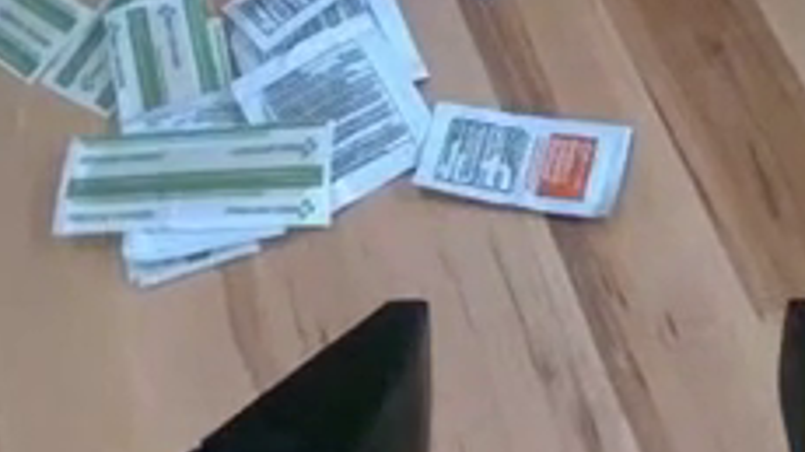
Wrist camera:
What's the minimum gripper opening that fits around the white packet at <530, 162>, in mm? Answer: For the white packet at <530, 162>, the width is 28 millimetres.
Measure longest side of the white packet at <530, 162>. Give it in mm. Answer: Based on the photo, the length of the white packet at <530, 162> is estimated at 62 millimetres.
The white packet at <530, 162> and the green-and-white strip packet at <15, 19>: which is further from the camera? Answer: Of the white packet at <530, 162> and the green-and-white strip packet at <15, 19>, the one farther from the camera is the green-and-white strip packet.
